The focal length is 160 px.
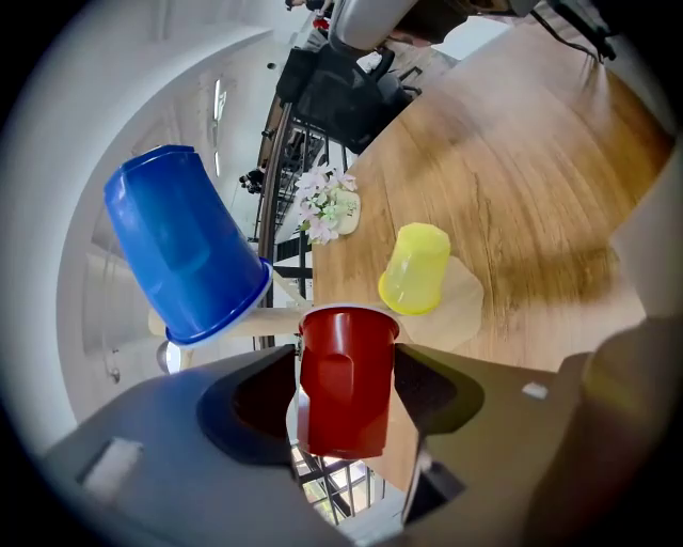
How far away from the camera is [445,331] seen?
22.0 centimetres

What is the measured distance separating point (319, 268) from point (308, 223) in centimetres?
26.7

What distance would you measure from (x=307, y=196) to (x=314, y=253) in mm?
390

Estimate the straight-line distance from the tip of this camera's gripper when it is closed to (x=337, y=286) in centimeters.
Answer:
42.2

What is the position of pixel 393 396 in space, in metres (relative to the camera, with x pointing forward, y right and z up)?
(0.301, 0.112, -0.293)

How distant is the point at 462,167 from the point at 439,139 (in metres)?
0.09

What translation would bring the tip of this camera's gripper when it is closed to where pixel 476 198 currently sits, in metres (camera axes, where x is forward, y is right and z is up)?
(0.080, 0.191, 0.159)

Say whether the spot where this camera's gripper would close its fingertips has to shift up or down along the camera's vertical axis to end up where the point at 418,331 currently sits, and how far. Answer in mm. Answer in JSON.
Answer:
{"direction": "down", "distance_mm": 60}

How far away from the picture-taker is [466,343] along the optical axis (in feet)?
0.63

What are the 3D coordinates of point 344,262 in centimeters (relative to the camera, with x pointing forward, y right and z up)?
(50.0, 0.0, 2.0)

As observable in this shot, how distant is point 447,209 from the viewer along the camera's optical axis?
0.760 feet

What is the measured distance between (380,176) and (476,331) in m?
0.39

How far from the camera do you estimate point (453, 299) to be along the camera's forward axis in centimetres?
21.4

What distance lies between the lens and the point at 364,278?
416 millimetres

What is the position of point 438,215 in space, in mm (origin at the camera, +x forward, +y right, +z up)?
(248, 162, 92)

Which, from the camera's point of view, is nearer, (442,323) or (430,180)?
(442,323)

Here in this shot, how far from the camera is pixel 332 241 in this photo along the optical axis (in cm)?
57.5

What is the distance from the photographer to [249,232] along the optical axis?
20.299ft

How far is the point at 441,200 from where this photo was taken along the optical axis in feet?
0.79

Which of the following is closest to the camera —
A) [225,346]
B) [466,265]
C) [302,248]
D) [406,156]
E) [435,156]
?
[466,265]

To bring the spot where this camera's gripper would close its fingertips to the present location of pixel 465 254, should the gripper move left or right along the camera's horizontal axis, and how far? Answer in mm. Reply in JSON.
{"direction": "right", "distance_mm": 175}

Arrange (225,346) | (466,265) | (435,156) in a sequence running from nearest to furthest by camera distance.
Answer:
(466,265), (435,156), (225,346)

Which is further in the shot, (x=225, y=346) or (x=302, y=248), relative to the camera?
(x=225, y=346)

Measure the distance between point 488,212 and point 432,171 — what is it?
5.14 inches

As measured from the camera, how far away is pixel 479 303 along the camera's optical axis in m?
0.18

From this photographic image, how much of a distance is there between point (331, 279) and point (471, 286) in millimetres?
438

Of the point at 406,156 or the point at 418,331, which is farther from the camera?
the point at 406,156
